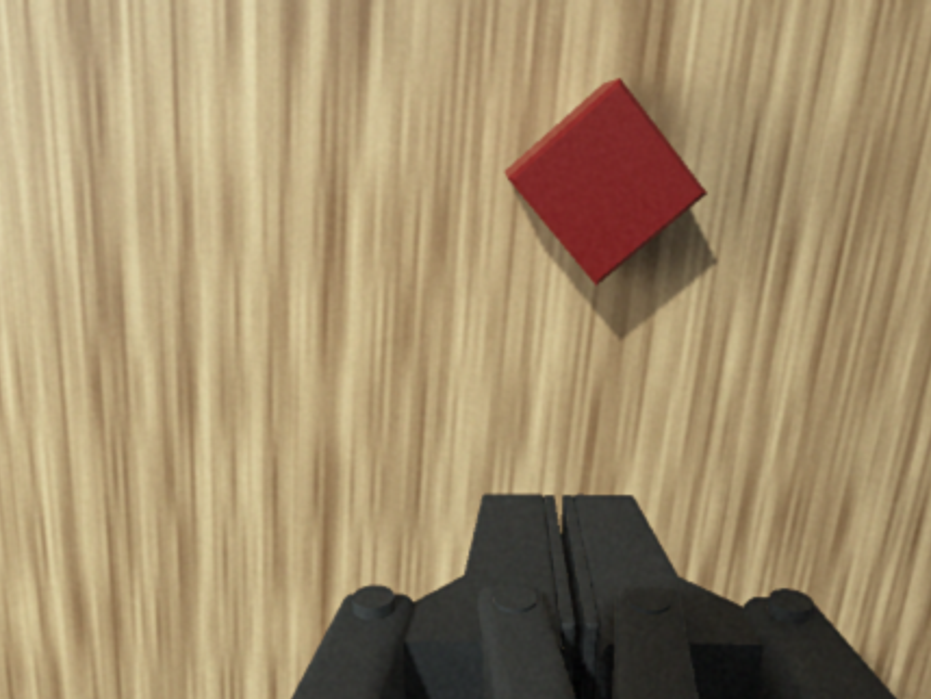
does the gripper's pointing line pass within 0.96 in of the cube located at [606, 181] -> No
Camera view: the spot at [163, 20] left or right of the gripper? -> Left
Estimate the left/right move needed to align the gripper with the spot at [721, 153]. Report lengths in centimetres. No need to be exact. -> Right by 4 cm
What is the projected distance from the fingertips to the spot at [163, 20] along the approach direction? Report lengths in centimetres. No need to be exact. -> 10 cm
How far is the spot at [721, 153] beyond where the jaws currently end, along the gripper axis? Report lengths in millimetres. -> 96 mm
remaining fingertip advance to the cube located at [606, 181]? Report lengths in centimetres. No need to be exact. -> 7 cm
